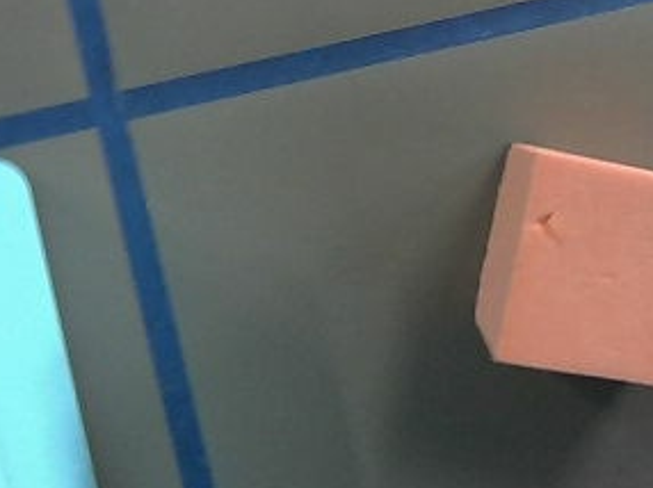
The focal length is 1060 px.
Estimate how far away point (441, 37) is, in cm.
35.6
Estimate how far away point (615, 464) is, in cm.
36.9
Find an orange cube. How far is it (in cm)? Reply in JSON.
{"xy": [603, 274], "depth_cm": 30.5}
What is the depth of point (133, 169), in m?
0.345
